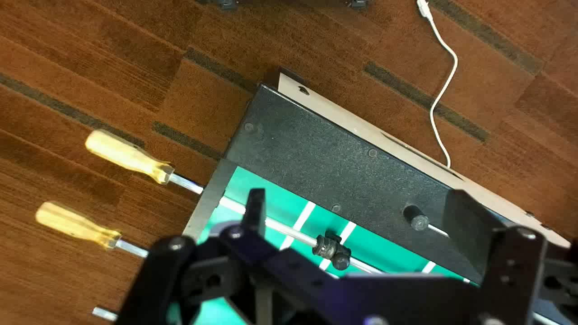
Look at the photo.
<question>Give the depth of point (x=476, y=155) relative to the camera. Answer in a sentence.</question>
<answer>Looking through the camera, point (x=476, y=155) is about 1.48 metres away.</answer>
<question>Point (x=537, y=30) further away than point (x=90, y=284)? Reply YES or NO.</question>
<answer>NO</answer>
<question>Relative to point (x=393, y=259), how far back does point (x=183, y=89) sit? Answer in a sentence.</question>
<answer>Seen from the camera, point (x=183, y=89) lies further off than point (x=393, y=259) by about 0.65 metres.</answer>
